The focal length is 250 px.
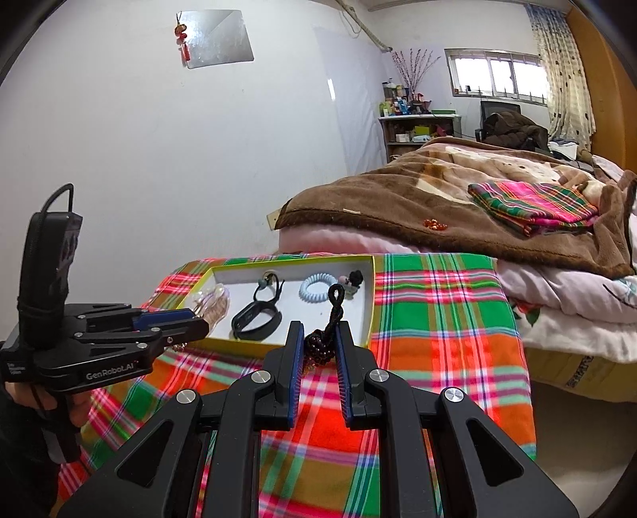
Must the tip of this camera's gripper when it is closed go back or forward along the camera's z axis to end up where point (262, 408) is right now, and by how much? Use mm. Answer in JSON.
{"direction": "back", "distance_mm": 64}

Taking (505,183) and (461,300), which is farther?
(505,183)

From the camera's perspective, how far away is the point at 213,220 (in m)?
1.057

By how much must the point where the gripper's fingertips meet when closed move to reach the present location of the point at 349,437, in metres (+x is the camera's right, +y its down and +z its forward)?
(0.026, 0.103, 0.036)

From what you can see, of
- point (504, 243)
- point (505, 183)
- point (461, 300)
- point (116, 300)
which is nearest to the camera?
point (461, 300)

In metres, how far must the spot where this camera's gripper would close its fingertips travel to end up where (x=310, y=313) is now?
0.175

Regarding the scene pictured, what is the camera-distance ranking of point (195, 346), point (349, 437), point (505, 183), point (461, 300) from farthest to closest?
point (505, 183)
point (195, 346)
point (461, 300)
point (349, 437)

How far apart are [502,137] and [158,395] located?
2391 mm

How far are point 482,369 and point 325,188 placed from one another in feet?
1.799

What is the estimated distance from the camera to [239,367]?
252 mm

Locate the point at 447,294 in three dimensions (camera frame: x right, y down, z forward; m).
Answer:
(0.164, 0.033, 0.274)

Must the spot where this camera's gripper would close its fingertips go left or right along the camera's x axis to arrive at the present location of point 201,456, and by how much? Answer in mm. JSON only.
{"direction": "left", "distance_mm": 35}

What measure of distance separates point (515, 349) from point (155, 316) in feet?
1.128

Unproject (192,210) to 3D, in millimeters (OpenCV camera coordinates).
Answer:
(-546, -254, 968)

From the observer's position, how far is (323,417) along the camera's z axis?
18.8 cm

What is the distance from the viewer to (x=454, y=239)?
15.95 inches

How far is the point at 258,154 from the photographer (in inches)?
45.27

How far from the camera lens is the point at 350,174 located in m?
1.764

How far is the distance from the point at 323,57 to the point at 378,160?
3.488 feet

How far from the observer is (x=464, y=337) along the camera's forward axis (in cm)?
21.7

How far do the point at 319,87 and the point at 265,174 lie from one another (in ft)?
2.550

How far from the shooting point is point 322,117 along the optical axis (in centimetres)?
141.5

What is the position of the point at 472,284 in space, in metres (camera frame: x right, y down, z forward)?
(0.205, 0.022, 0.275)

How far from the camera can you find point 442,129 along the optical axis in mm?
1735

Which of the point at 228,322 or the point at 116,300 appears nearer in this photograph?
the point at 228,322

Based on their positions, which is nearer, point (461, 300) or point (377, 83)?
point (461, 300)

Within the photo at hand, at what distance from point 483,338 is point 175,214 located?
1090 mm
